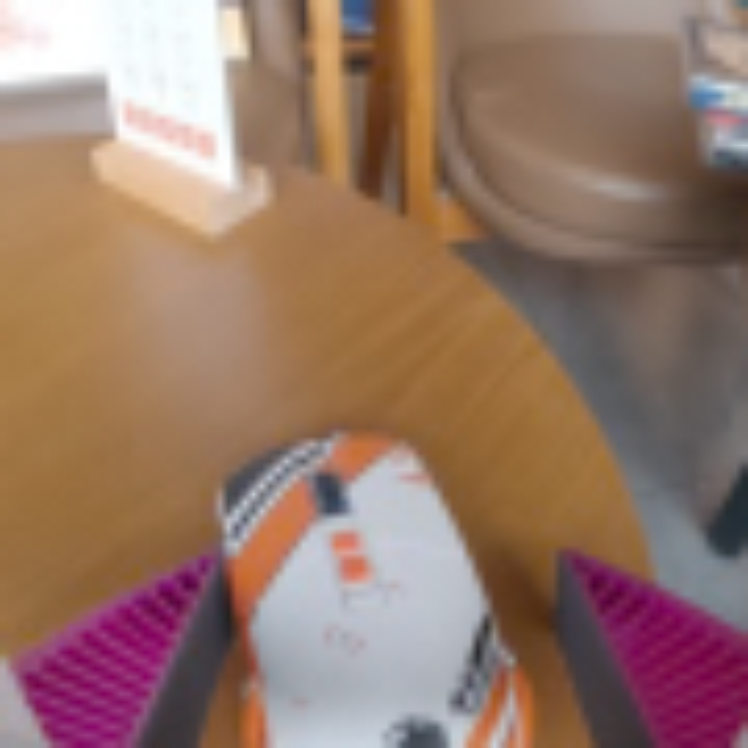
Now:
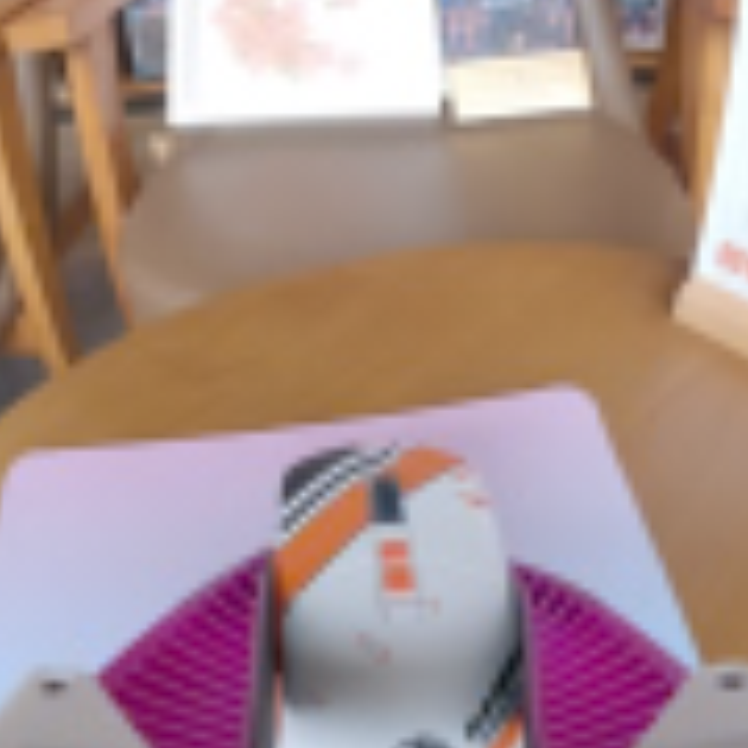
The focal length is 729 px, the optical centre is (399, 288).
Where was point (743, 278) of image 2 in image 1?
[145, 131]
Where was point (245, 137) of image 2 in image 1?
out of view
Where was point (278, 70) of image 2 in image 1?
out of view
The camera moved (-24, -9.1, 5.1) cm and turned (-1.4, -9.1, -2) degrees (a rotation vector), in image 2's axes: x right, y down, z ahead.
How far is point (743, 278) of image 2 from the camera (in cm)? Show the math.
Same point in image 1: (145, 131)
Lens distortion: too large to triangulate
Depth: about 32.7 cm
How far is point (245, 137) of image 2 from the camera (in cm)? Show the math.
Same point in image 1: out of view, so can't triangulate
Depth: about 73.4 cm
